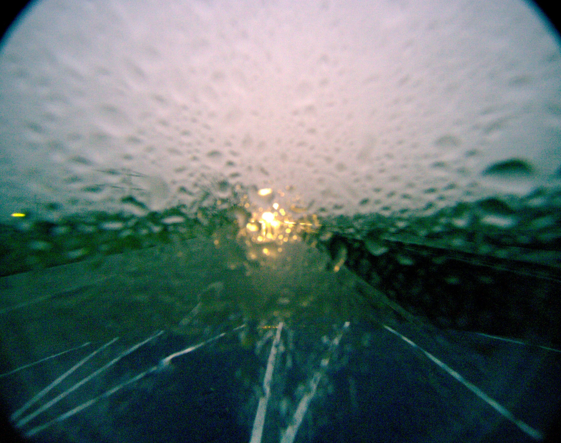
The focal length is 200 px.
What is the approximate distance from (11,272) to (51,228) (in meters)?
54.7

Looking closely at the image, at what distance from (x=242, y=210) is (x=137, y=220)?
32.6 m

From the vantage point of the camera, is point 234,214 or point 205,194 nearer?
point 205,194

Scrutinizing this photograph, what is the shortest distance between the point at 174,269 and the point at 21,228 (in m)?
61.4

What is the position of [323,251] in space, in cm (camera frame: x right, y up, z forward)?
(220, -149, 1048)

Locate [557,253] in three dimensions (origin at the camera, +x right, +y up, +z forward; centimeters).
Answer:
(337, -36, 240)

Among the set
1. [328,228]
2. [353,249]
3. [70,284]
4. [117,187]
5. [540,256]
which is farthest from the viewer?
[117,187]

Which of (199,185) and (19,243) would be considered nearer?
(19,243)

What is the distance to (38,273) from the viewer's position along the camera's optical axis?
317 inches

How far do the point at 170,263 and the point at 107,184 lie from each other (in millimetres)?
63528

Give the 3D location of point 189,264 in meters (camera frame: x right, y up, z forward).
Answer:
(-3.87, -1.71, 8.31)

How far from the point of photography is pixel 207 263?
838 centimetres

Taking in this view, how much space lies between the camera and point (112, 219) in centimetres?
5734

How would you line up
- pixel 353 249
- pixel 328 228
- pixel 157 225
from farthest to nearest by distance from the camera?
pixel 157 225 → pixel 328 228 → pixel 353 249

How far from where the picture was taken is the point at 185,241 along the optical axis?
63.3ft

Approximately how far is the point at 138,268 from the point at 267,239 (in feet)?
37.1

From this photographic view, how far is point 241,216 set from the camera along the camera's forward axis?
64189 mm

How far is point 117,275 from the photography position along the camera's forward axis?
23.2 feet

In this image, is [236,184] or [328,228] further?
[236,184]

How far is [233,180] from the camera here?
55218mm

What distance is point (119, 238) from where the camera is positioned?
1365 inches

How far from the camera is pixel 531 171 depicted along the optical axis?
5.62ft

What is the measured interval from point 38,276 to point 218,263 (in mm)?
6413
